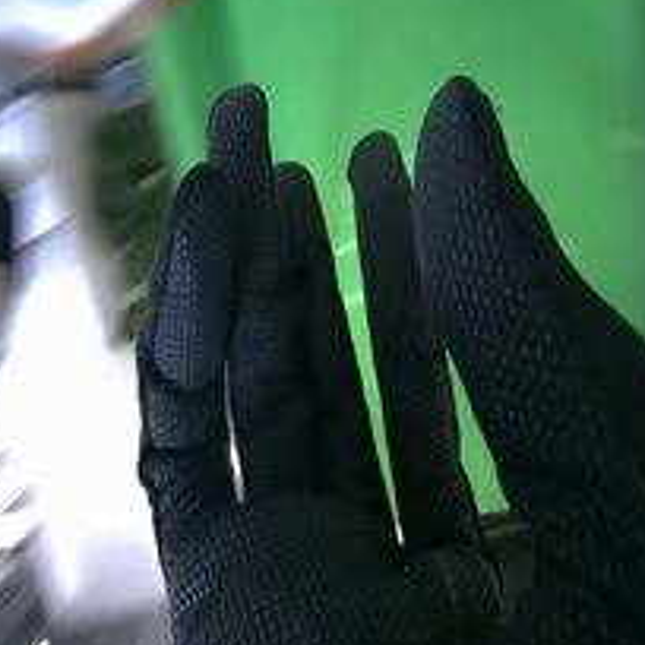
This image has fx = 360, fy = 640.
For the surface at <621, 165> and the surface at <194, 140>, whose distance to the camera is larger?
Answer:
The surface at <194, 140>.
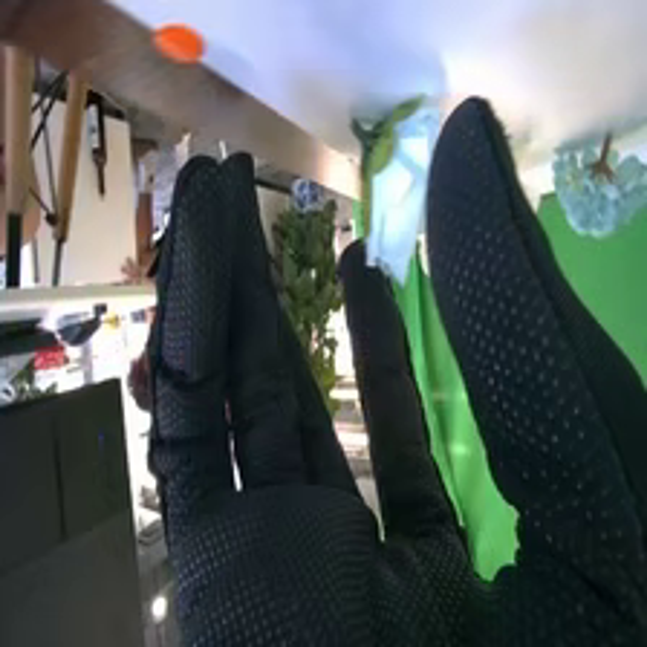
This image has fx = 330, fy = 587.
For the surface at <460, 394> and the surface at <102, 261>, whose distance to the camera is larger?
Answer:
The surface at <102, 261>.
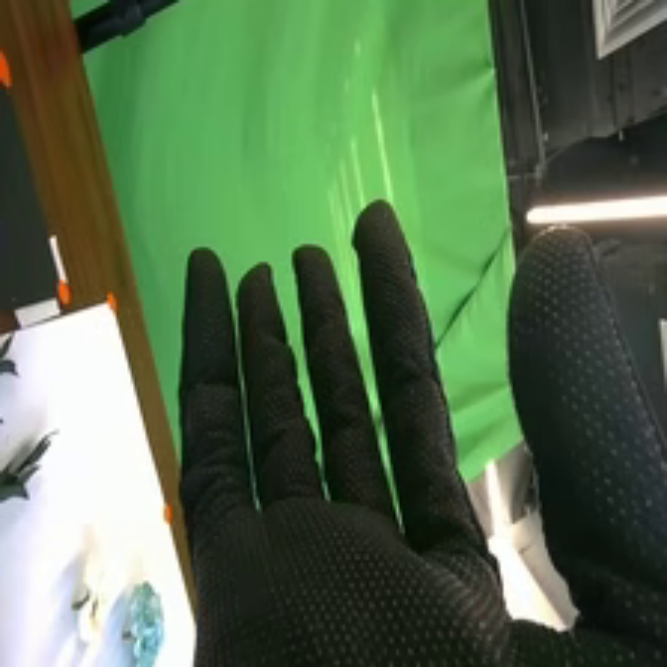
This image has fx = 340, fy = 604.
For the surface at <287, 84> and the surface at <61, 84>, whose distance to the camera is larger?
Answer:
The surface at <287, 84>.
